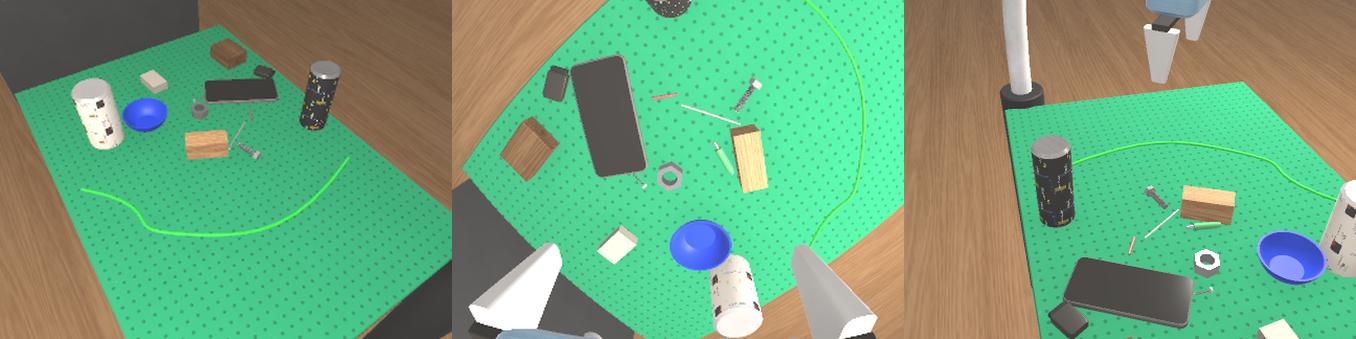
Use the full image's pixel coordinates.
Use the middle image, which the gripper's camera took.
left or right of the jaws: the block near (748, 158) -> right
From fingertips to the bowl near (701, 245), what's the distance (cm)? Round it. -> 34 centimeters
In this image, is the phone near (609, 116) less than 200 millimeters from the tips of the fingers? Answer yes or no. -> no
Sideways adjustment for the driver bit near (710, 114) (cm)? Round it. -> right: 3 centimeters
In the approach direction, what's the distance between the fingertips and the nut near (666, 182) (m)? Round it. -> 0.27 meters
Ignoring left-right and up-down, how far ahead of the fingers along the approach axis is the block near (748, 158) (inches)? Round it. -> 10 inches
